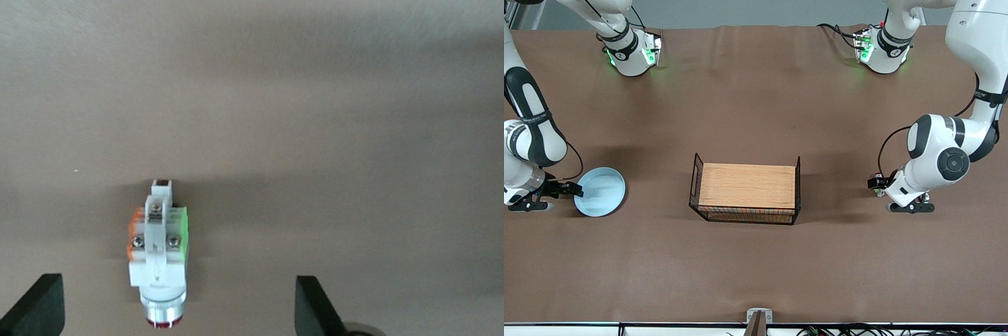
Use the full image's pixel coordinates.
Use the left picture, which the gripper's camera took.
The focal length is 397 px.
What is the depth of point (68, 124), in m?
0.22
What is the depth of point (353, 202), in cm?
24.1
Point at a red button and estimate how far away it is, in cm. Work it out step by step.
Position in the image: (159, 253)
Edge pixels: (128, 252), (187, 252)
Size in pixels = 187 - 128 = 59 px
Actual size ≈ 3.1 cm
Depth = focal length · actual size / size in pixels = 397 · 3.1 / 59 = 20.9 cm
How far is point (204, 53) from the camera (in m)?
0.21
